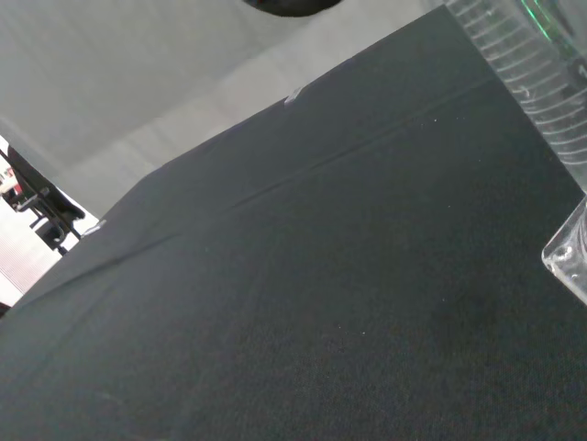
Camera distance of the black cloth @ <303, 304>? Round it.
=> Approximately 0.3 m
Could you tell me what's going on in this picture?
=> The view is tilted and mostly filled by a dark, creased covering with a plain grey area beyond it. Clear, ridged plastic-looking parts poke in from the right, and some dark equipment shows against a bright background at the left. Nothing seems to be sitting out in the middle.
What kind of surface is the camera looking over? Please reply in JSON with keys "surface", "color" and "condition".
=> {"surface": "fabric-like covering", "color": "black", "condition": "creased, with a few tiny pale specks"}
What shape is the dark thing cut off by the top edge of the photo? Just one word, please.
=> Round
